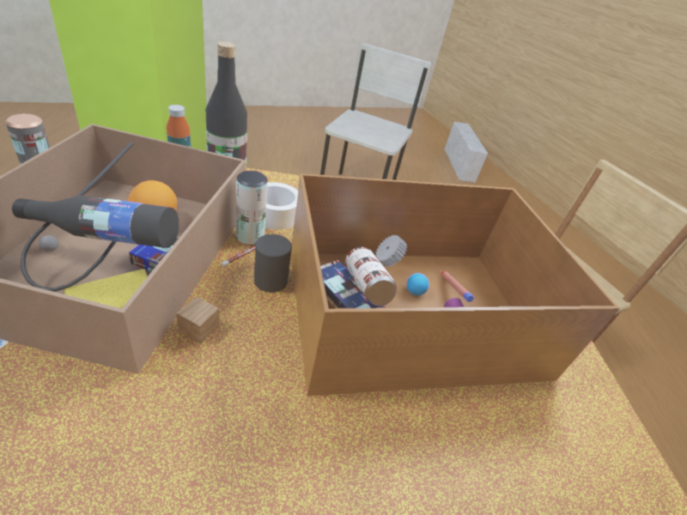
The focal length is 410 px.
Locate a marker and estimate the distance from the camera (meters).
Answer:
[458,287], 0.723 meters

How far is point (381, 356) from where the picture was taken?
532 millimetres

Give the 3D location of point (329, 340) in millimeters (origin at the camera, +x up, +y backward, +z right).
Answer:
(-98, -491, -17)

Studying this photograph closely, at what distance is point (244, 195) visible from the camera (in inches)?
27.84

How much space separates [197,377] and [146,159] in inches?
18.54

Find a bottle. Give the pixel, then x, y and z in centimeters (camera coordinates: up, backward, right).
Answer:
(227, 109), at (26.5, -74.4, -20.9)

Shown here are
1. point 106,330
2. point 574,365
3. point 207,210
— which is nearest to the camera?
point 106,330

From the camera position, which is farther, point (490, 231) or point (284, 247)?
point (490, 231)

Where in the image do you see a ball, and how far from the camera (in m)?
(417, 284), 0.724 m

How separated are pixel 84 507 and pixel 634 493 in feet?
2.144

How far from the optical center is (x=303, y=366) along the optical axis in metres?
0.597

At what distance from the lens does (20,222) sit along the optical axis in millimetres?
667

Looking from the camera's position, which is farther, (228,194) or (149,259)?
(228,194)

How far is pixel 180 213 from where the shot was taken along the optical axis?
32.00 inches

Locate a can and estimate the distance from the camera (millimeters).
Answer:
(371, 276), 643 millimeters

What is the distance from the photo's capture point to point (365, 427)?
54.4 centimetres

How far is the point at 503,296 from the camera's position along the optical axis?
789mm

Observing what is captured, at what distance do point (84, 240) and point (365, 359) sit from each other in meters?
0.529

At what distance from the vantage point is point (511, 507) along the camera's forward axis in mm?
498

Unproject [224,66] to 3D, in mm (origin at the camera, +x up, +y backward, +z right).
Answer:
(328, -712, -204)

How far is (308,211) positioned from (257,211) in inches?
6.63
